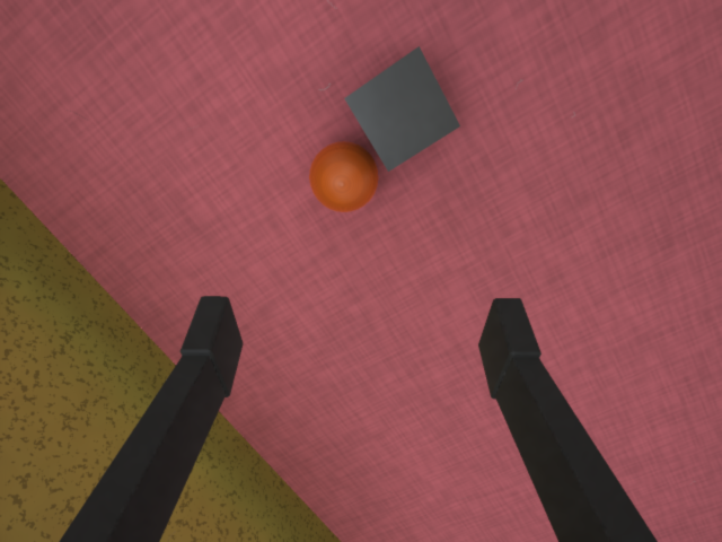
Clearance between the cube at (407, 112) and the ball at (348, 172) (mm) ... 5
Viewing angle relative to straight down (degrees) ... 23
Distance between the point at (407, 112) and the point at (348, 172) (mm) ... 46
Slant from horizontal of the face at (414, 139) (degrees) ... 0
